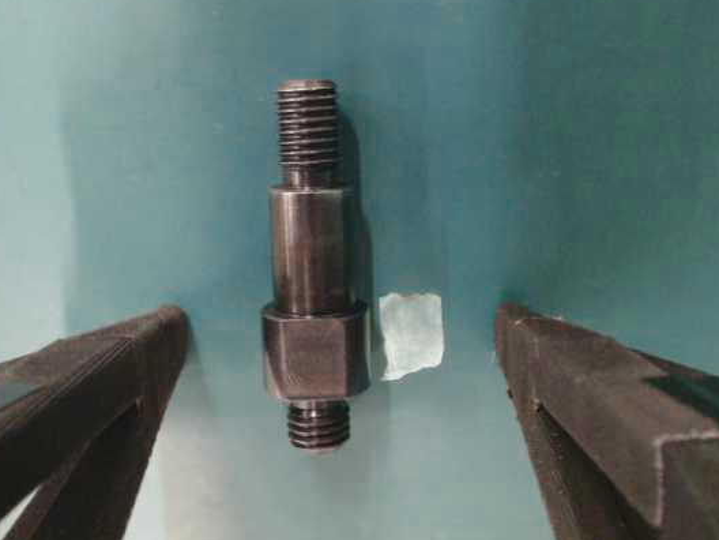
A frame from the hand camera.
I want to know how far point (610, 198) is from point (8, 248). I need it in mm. 109
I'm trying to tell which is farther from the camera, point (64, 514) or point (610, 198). point (610, 198)
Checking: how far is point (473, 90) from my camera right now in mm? 155
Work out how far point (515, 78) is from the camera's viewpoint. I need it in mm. 155
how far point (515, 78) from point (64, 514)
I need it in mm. 101
